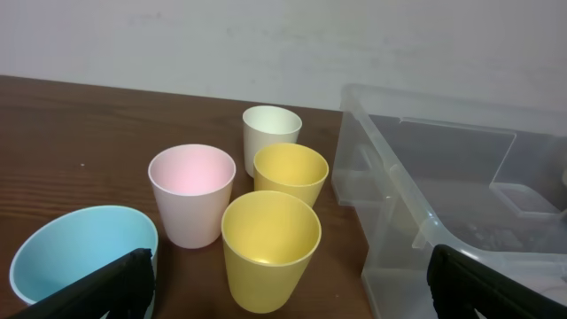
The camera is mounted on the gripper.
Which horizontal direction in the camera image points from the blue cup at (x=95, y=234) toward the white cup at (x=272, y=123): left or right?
right
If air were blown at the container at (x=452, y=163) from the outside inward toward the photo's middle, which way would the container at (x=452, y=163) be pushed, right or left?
left
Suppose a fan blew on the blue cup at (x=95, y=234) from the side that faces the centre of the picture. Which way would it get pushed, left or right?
left
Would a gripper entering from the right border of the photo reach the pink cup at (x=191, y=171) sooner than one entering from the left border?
no
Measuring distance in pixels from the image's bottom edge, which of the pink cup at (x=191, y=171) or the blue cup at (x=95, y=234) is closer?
the blue cup
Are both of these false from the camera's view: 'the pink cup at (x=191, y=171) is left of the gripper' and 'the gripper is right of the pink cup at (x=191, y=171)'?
no
